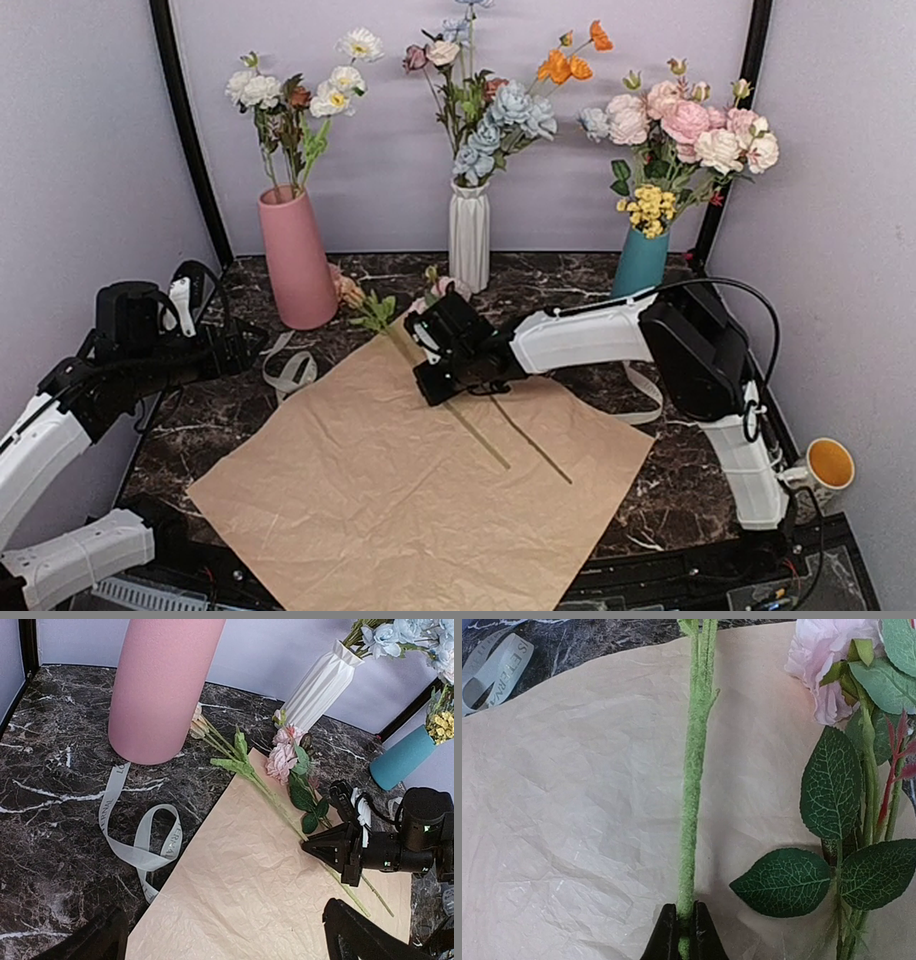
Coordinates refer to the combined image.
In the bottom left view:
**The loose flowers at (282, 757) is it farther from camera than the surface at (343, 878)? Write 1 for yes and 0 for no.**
1

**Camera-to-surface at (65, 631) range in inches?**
About 14 inches

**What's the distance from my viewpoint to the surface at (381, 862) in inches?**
About 11 inches

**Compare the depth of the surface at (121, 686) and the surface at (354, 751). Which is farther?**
The surface at (354, 751)

